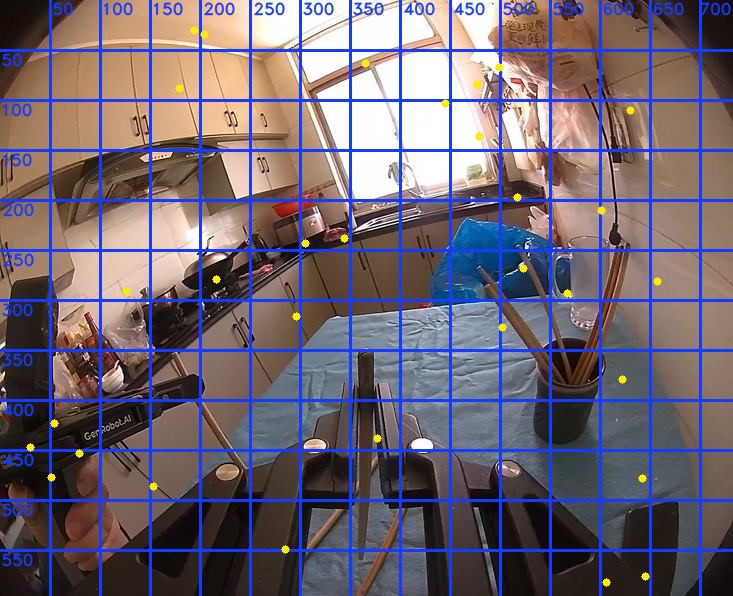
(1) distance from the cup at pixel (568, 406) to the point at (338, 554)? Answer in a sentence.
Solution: The 3D distance between the cup at pixel (568, 406) and the point at (338, 554) comes to 28.3 cm.
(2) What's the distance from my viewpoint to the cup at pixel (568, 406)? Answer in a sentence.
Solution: The picture puts the cup at pixel (568, 406) at a depth of 21.6 cm.
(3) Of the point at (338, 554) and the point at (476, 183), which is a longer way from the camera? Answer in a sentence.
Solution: Of the point at (338, 554) and the point at (476, 183), the more distant from the viewpoint is the point at (476, 183).
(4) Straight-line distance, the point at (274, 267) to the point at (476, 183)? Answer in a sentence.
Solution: Going straight from the point at (274, 267) to the point at (476, 183) covers 147.6 cm.
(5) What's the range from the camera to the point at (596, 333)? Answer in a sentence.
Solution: Seen from the camera, the point at (596, 333) lies at a depth of 22.2 cm.
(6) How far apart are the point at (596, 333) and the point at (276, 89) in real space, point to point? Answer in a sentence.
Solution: A straight line from the point at (596, 333) to the point at (276, 89) would be 261.1 cm long.
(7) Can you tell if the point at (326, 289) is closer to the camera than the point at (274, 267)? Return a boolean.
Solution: false
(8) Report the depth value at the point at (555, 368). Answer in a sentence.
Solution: The point at (555, 368) has a depth from the camera of 24.8 cm.
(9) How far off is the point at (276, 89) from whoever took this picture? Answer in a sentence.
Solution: The picture puts the point at (276, 89) at a depth of 169.6 cm.
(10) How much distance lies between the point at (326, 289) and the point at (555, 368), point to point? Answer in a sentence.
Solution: As the crow flies, the point at (326, 289) to the point at (555, 368) is 170.9 cm.
